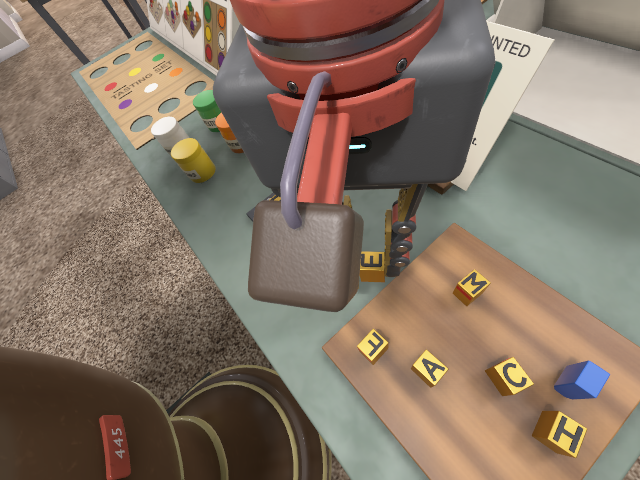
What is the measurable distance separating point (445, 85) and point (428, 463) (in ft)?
0.896

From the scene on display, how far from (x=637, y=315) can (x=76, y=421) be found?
20.63 inches

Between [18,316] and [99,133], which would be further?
[99,133]

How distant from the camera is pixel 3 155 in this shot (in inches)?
84.05

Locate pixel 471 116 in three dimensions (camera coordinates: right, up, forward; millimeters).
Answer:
(49, 40, 97)

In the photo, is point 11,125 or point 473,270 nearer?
point 473,270

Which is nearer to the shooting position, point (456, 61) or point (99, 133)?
point (456, 61)

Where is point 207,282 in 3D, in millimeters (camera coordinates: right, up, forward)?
(-502, -190, 1336)

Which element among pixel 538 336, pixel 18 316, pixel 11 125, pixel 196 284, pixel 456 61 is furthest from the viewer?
pixel 11 125

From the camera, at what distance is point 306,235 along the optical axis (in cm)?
6.5

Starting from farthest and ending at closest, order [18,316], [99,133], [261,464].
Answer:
[99,133], [18,316], [261,464]

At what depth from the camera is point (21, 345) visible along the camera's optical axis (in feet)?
4.485

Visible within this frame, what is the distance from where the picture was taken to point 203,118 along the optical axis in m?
0.489

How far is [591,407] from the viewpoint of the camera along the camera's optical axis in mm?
235

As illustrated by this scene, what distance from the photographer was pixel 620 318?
26.7cm

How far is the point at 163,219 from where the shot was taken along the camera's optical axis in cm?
158.0

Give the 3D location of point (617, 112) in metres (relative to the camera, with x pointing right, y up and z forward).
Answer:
(0.368, 0.158, 0.370)

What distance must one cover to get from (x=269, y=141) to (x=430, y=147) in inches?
2.38

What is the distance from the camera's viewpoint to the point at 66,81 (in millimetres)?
2630

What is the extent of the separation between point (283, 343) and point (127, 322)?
1312 millimetres

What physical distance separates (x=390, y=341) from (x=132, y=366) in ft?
4.290

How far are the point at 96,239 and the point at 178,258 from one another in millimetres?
555

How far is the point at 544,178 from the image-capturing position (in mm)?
349
